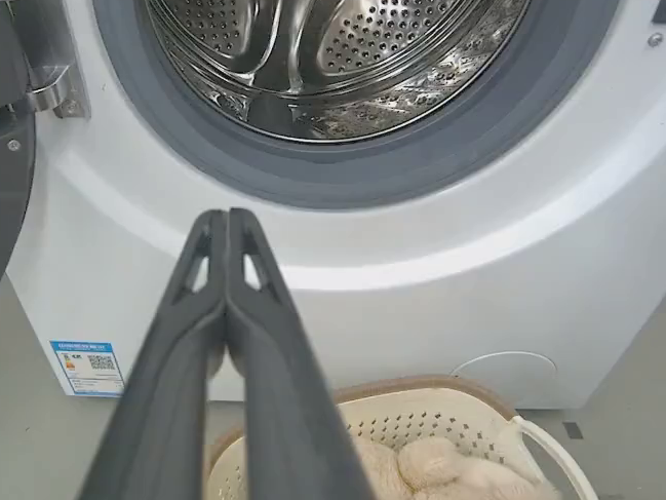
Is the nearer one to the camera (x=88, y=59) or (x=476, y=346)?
(x=88, y=59)

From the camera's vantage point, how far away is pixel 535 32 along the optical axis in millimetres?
375

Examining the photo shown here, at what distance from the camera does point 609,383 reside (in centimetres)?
71.3

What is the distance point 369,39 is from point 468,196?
1.129ft

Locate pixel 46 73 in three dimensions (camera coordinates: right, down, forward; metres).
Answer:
(-0.199, -0.122, 0.310)

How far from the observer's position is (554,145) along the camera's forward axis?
1.328 ft

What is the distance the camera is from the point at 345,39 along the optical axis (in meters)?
0.670

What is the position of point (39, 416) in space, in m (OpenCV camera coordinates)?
(-0.364, 0.211, 0.592)

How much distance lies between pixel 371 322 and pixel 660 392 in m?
0.434

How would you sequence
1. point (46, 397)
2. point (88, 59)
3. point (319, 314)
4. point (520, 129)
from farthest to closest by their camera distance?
point (46, 397) → point (319, 314) → point (520, 129) → point (88, 59)

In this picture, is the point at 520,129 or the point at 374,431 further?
the point at 374,431

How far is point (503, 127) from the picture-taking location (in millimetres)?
390

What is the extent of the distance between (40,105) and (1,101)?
0.033 metres

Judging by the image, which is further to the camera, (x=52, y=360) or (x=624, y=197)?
(x=52, y=360)

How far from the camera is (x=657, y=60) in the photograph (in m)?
0.361

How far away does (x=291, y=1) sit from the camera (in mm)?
657

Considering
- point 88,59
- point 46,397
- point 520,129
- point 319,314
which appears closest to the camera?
point 88,59

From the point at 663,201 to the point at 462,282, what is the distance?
162 mm

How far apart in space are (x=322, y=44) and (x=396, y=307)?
0.390m

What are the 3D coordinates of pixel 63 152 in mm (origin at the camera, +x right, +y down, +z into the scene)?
(-212, -75, 360)

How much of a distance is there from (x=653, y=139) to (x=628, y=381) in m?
0.433

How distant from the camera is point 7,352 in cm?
64.5

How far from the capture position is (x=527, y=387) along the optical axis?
60.3 centimetres
